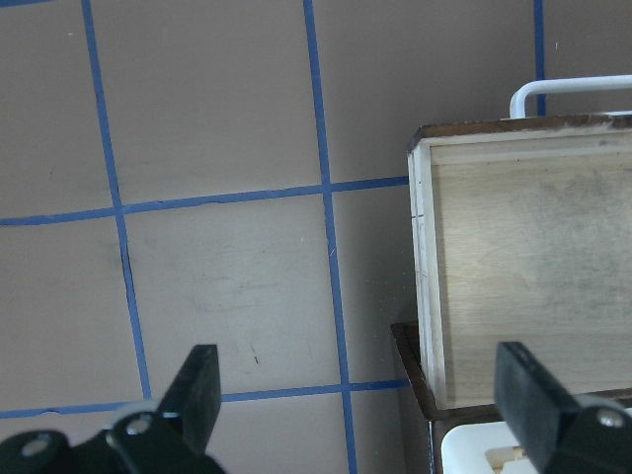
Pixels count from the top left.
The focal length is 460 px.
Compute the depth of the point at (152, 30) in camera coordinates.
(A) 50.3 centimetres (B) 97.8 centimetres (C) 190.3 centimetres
A
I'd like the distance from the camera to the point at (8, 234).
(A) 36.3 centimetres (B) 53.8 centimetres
B
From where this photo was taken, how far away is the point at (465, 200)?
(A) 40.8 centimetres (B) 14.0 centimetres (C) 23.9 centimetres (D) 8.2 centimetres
A
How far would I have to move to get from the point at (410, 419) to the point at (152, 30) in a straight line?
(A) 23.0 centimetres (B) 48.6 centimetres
B
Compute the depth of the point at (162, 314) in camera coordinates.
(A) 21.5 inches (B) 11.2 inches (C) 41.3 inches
A
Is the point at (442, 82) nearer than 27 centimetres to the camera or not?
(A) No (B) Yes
A
